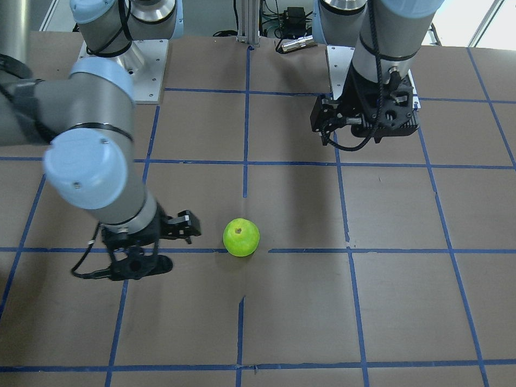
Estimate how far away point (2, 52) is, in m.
0.450
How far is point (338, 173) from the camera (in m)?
0.972
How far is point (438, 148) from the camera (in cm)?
102.7
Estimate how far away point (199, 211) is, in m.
0.900
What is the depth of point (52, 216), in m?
0.873
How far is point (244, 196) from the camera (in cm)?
91.8
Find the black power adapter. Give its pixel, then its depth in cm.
(296, 15), 221.8 cm
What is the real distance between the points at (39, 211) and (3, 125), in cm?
50.6
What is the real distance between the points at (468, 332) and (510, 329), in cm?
9.3
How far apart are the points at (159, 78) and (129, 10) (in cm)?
22.8
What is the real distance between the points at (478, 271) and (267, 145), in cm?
58.5
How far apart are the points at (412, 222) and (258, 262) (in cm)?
38.2
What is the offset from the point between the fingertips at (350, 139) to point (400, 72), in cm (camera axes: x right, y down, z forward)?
2.5, -5.6, -18.5
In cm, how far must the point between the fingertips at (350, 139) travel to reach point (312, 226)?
29.3
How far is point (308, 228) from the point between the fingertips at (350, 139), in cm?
29.5
